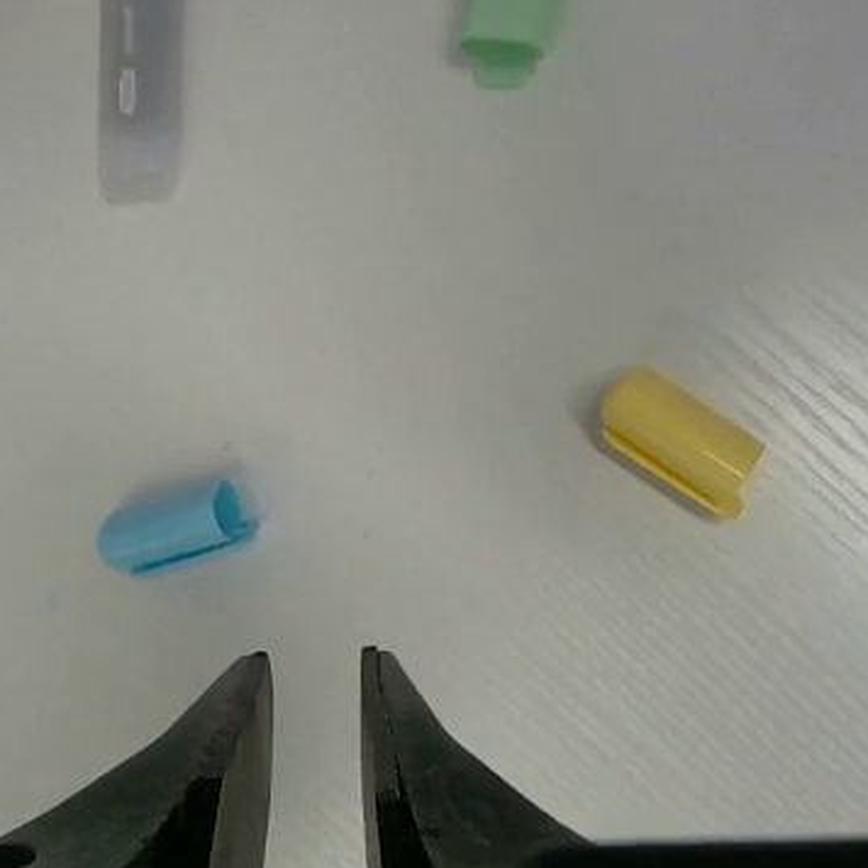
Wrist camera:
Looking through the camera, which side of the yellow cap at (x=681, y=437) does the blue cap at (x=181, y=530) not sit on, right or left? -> right
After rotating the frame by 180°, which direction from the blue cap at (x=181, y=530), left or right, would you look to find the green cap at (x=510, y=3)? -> left
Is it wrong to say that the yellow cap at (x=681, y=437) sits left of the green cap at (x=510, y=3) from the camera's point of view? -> yes
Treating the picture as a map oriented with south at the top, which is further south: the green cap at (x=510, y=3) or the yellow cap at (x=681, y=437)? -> the green cap
